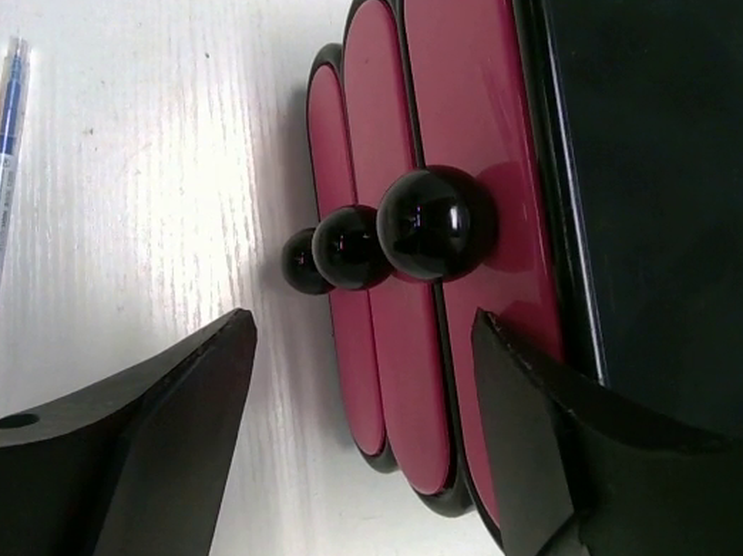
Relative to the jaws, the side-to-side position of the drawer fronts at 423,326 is two centimetres right.
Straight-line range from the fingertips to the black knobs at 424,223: four centimetres.
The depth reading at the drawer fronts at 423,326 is eighteen centimetres.
